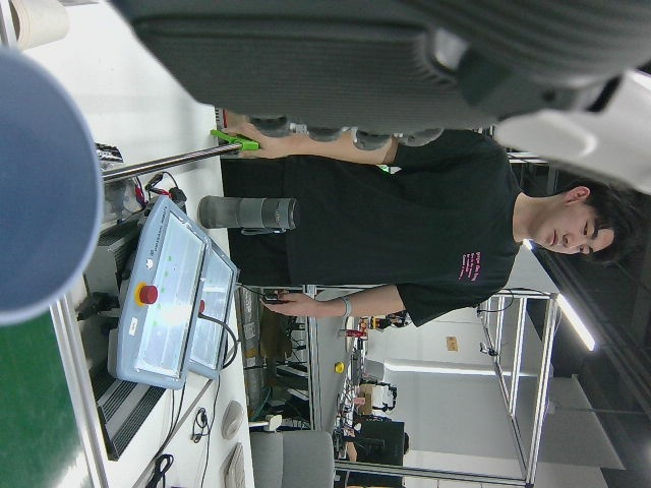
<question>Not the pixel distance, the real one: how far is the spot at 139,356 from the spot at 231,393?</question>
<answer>54.8 centimetres</answer>
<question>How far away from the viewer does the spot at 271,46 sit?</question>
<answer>8.4 centimetres</answer>
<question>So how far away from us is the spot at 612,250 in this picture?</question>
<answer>107.9 centimetres</answer>
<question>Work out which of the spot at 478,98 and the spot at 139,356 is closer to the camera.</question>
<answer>The spot at 478,98</answer>
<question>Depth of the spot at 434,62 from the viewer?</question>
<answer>8.5 centimetres</answer>
